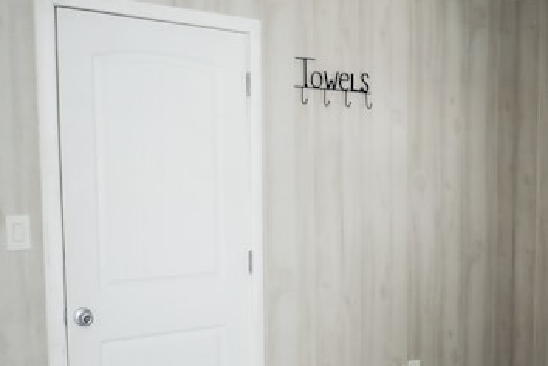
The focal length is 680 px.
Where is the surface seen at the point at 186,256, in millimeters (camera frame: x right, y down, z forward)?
(-366, 315, 2934)

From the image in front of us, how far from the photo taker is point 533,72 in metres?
3.85

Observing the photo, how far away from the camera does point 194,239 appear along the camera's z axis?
9.68ft

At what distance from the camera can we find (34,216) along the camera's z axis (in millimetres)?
2630

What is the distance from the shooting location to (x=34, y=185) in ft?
8.64

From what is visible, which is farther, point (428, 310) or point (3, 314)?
point (428, 310)

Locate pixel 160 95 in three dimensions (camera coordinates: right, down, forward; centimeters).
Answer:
(-45, -35, 288)

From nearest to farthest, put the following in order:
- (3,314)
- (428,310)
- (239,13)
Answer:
(3,314), (239,13), (428,310)

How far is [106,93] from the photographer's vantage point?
9.09 ft

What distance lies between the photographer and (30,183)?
8.61 feet

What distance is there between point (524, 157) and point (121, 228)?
2.38 meters

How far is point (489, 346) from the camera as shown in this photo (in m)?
3.86

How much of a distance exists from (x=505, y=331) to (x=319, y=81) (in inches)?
75.6

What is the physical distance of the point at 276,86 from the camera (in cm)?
315

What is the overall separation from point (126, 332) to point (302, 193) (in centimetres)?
101

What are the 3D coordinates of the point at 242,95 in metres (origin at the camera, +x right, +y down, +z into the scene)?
(-0.13, -0.38, 3.06)

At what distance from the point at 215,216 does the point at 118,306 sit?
21.7 inches

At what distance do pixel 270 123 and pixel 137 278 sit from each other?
2.96ft

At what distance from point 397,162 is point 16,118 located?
1804 mm

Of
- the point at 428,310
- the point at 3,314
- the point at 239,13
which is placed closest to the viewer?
the point at 3,314

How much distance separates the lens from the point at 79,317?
2.71 m

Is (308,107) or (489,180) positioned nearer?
(308,107)

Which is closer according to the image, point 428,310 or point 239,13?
point 239,13
